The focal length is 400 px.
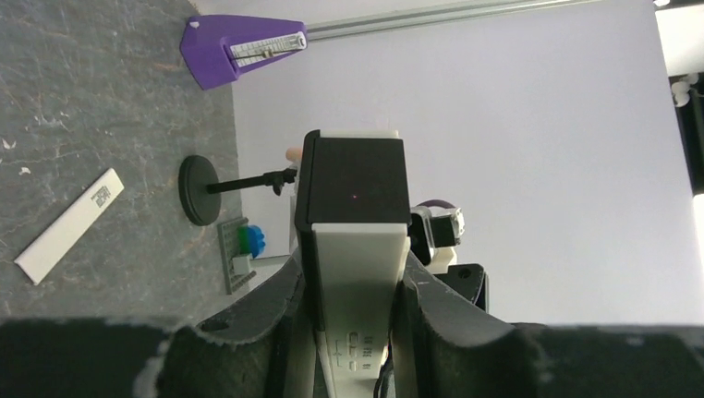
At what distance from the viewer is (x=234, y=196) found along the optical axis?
811 mm

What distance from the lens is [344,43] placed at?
2.919 feet

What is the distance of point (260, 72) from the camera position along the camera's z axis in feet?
2.957

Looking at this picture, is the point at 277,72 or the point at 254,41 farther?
the point at 277,72

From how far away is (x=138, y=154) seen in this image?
1.672 feet

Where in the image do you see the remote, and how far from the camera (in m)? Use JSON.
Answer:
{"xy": [357, 269], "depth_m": 0.090}

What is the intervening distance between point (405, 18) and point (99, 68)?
0.627 metres

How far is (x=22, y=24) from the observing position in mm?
363

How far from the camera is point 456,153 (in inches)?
33.47

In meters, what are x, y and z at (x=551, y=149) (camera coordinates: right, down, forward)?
(0.423, -0.106, 0.833)

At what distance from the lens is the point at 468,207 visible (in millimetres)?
841

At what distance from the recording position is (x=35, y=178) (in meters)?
0.356

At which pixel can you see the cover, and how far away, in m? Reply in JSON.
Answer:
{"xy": [67, 225], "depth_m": 0.382}

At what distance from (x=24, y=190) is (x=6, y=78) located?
96 mm

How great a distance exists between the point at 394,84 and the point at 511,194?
0.345 meters

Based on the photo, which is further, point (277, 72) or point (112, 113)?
point (277, 72)

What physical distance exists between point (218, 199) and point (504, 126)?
1.969ft

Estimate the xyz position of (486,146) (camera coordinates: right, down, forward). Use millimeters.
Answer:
(288, -113, 846)

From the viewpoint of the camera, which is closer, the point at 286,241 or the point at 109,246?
the point at 109,246
